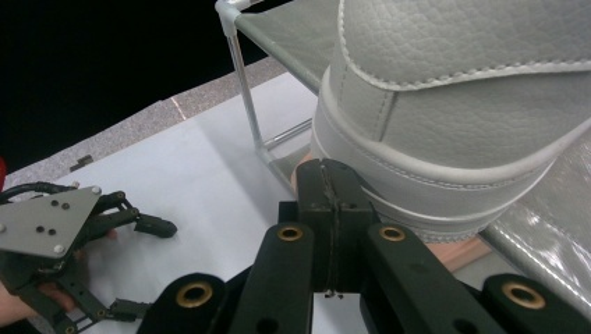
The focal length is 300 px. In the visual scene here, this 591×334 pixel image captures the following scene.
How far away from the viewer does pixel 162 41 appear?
105.3 centimetres

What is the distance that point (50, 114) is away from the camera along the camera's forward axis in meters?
0.999

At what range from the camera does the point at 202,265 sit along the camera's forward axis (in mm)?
315

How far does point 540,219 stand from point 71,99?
4.095 feet

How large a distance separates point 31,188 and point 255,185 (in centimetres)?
20.6

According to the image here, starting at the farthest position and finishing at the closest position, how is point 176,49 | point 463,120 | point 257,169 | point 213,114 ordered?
point 176,49
point 213,114
point 257,169
point 463,120

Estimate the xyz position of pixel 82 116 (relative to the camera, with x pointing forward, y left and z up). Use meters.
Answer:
(1.067, 0.752, 0.179)

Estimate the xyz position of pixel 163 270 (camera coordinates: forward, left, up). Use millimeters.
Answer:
(316, 137, -109)

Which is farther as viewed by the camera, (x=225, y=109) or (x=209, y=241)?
(x=225, y=109)

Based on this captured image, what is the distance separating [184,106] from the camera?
1408 millimetres

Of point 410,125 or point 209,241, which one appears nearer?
point 410,125

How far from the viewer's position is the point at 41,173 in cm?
123.1

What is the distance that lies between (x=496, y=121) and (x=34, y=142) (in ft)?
4.421

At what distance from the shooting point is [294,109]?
1.446ft

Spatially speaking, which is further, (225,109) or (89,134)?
(89,134)

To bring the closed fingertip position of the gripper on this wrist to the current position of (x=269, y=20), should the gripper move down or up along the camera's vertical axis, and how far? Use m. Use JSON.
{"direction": "up", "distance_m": 0.114}

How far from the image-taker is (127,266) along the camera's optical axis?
32.2 cm

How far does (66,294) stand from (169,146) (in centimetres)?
21.8

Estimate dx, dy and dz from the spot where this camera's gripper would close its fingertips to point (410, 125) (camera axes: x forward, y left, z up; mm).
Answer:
(-32, -22, 17)

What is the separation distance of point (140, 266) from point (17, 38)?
2.945ft

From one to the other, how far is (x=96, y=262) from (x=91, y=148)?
1187mm

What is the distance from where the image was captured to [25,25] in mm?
815

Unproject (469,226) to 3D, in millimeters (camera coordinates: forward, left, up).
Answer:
(102, -59, -20)

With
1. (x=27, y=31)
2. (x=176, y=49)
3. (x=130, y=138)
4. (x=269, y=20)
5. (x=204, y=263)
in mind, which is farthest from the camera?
(x=130, y=138)

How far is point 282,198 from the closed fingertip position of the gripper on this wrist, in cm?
24.3

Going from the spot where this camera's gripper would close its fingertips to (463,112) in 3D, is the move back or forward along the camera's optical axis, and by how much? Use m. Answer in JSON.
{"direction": "back", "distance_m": 0.041}

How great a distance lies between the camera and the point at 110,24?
0.928 meters
